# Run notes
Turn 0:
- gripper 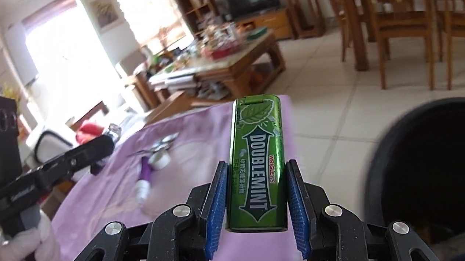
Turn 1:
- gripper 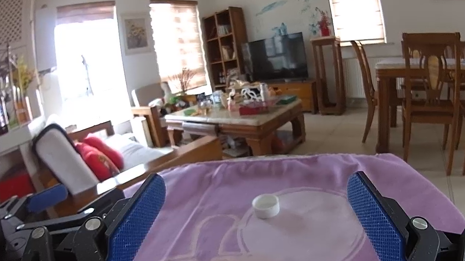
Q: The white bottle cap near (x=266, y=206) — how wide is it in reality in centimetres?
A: 3.4
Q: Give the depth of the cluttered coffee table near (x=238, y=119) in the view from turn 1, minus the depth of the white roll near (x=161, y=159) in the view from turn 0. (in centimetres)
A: 153.7
